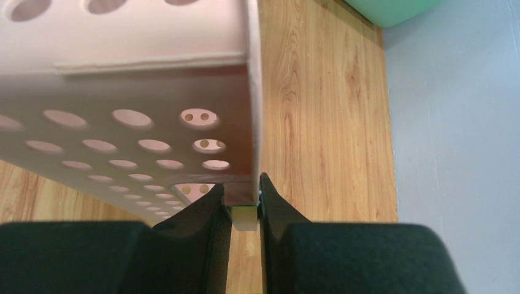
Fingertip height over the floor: 166 millimetres
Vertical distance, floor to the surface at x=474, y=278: 124 millimetres
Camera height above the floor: 289 millimetres
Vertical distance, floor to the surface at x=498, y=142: 189 millimetres
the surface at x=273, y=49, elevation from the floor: 0 millimetres
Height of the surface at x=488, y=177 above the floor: 167 millimetres
